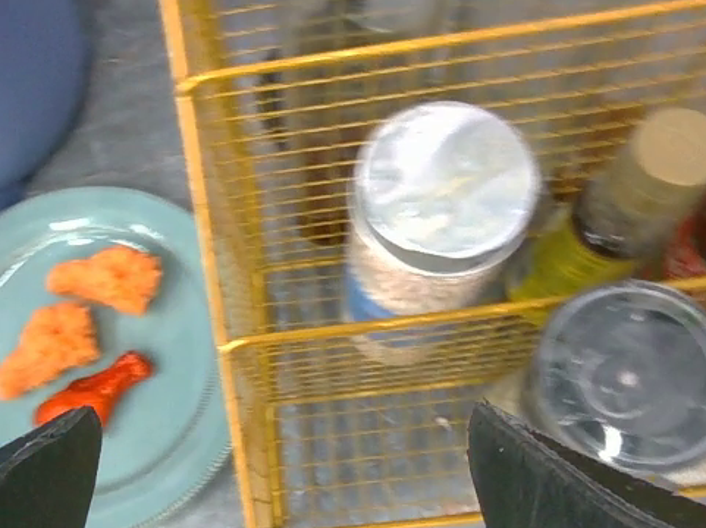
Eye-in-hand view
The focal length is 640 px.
If the image centre were the origin and the x-axis pointed left, would the teal plate at 168,436's x value be negative or positive? Return JSON. Answer: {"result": "positive"}
Were the photo reflected across its vertical midline, where would the teal plate at 168,436 end up, left or right? Return JSON. Answer: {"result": "right"}
